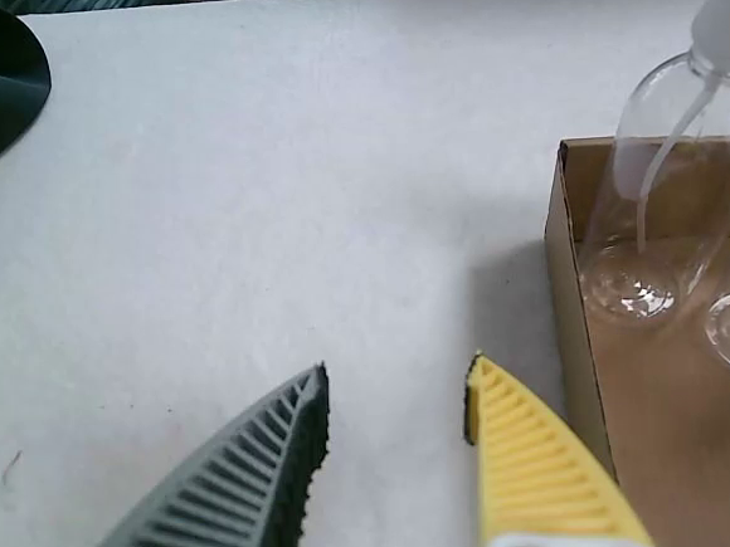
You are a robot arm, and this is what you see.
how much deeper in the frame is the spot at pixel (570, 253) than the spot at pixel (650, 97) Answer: About 3.5 centimetres
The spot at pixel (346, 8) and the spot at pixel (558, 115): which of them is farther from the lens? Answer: The spot at pixel (346, 8)
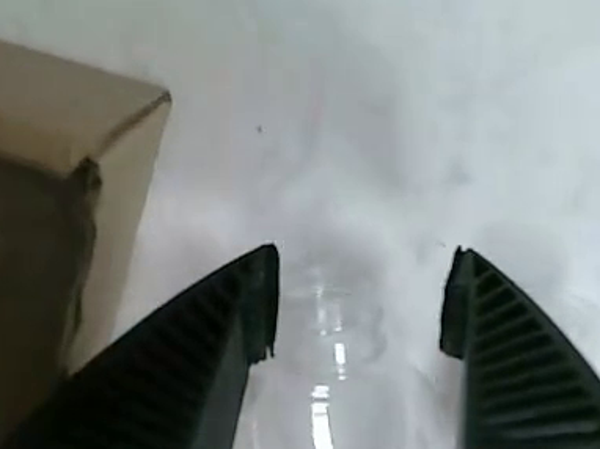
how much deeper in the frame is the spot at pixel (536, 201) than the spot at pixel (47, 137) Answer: About 5.8 centimetres
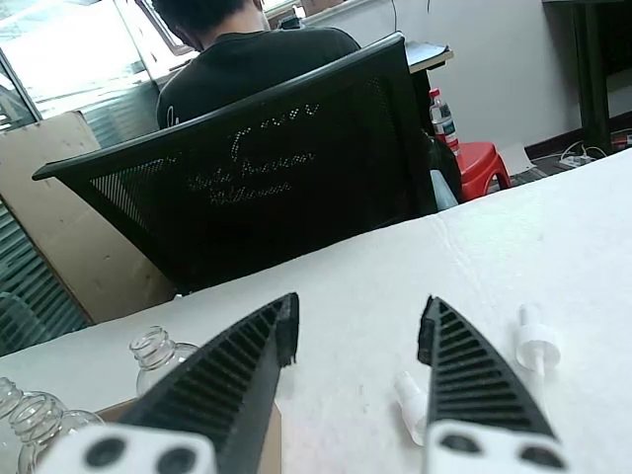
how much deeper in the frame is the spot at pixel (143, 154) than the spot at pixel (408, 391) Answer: About 24.7 centimetres
